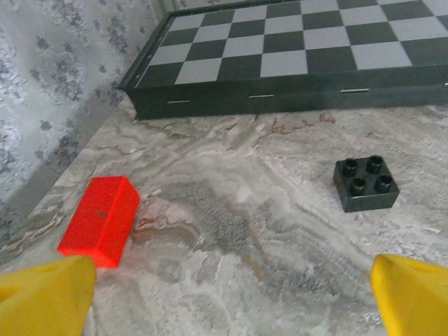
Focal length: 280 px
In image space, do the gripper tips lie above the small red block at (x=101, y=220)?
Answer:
no
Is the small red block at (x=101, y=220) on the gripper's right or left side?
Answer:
left
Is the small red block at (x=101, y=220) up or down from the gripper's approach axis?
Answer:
down
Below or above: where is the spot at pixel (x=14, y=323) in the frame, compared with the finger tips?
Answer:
below
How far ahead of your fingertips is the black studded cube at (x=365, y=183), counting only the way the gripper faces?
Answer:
8.3 cm
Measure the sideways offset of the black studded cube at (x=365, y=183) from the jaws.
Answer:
right by 8.5 cm
